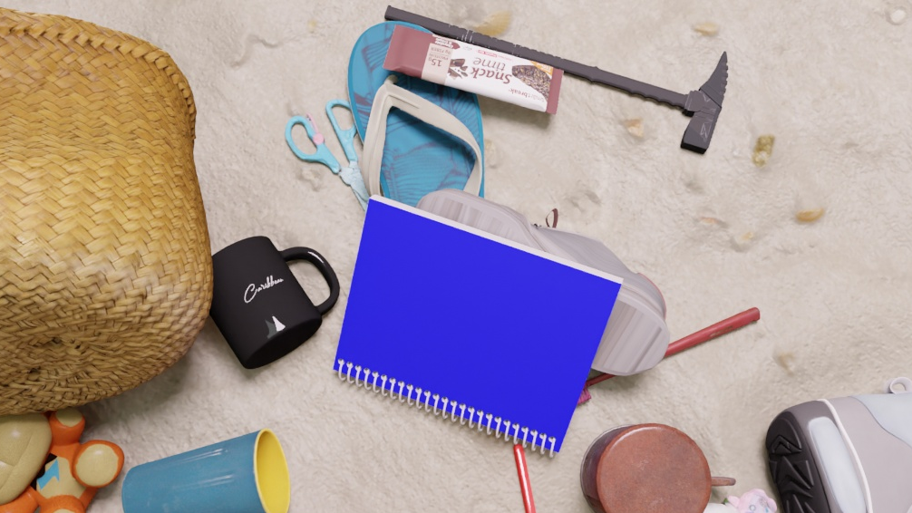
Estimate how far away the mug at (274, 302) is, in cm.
72.4
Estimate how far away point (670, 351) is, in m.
0.72
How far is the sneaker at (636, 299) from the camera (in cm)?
71.0
